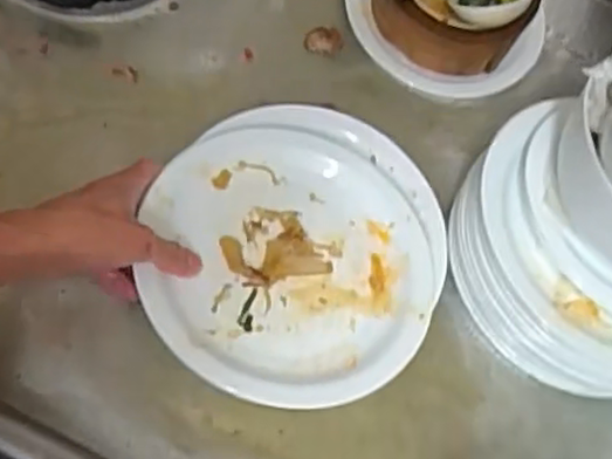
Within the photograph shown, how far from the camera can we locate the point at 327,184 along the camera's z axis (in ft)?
2.178

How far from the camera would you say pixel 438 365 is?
2.079 ft

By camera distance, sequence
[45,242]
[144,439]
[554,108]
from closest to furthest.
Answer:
1. [45,242]
2. [144,439]
3. [554,108]

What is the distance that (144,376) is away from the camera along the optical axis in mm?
595

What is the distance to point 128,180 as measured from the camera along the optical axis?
1.895 ft

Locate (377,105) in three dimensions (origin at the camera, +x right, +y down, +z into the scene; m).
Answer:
(0.064, -0.111, 0.726)

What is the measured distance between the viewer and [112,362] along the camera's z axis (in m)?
0.595

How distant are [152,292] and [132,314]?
0.040 meters

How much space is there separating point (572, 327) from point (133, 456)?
0.323m

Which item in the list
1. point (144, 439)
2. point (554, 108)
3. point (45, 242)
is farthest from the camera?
point (554, 108)

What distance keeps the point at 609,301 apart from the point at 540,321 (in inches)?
2.08

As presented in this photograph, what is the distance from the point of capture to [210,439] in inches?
22.89

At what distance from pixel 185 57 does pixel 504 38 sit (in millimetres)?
281

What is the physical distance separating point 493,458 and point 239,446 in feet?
0.635

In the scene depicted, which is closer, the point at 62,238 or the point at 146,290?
the point at 62,238

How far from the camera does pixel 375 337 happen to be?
1.992 feet

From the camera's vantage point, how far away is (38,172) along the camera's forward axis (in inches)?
25.70

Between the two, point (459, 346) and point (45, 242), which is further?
point (459, 346)

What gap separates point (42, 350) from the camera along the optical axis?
0.590 m

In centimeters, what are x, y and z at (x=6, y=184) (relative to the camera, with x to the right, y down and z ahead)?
(-24.1, -3.6, 64.9)

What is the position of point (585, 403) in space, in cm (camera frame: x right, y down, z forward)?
(22.3, 13.8, 64.3)

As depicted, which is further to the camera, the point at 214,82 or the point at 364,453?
the point at 214,82

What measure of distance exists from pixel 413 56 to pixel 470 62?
0.172ft
